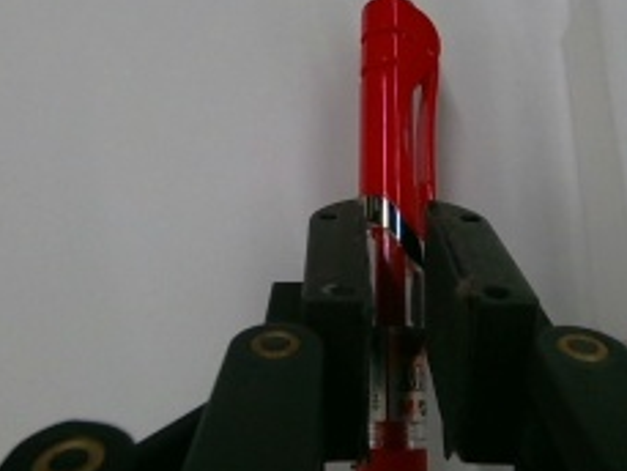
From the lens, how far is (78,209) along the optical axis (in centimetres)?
13.5

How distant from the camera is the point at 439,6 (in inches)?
5.69

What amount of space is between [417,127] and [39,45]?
0.100 m

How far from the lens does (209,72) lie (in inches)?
5.61

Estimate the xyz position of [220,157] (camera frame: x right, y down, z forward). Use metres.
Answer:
(-0.021, -0.018, 0.136)

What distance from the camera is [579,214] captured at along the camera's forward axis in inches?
5.06

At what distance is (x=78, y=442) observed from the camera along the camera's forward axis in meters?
0.060

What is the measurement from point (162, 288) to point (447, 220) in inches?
2.60

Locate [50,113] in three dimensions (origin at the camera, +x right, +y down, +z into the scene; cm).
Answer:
(-6.2, -2.9, 14.2)

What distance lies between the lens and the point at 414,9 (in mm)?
106

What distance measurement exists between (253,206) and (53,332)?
49 millimetres

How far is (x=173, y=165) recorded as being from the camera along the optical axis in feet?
0.447

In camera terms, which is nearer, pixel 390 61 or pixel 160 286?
pixel 390 61

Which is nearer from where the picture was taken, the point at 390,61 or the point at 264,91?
the point at 390,61

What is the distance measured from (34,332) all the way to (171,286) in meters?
0.030

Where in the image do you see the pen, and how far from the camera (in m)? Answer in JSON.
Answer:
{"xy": [398, 83], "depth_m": 0.099}

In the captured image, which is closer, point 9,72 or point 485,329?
point 485,329

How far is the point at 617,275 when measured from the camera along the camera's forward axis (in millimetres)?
125
